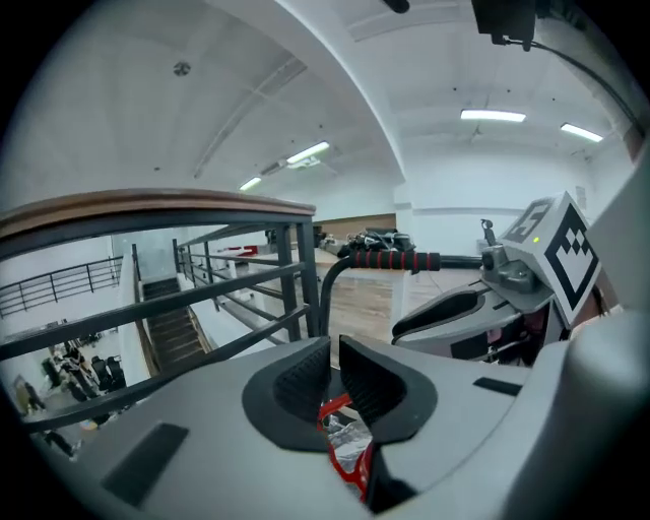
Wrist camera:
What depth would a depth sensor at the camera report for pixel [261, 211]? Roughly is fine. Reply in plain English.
I'd say 0.4 meters.
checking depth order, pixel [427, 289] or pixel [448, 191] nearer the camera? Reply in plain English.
Pixel [427, 289] is the nearer one.
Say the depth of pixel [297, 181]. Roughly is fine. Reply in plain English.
Around 5.3 meters.
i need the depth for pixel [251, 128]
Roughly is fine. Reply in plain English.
2.5 meters from the camera.
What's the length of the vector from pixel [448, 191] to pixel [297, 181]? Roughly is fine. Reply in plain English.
Just about 4.8 meters.
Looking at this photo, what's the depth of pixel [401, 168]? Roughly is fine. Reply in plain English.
It's 2.7 meters away.
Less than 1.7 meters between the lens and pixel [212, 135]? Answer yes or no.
no
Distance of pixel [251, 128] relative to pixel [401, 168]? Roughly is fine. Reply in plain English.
Somewhere around 3.3 meters.
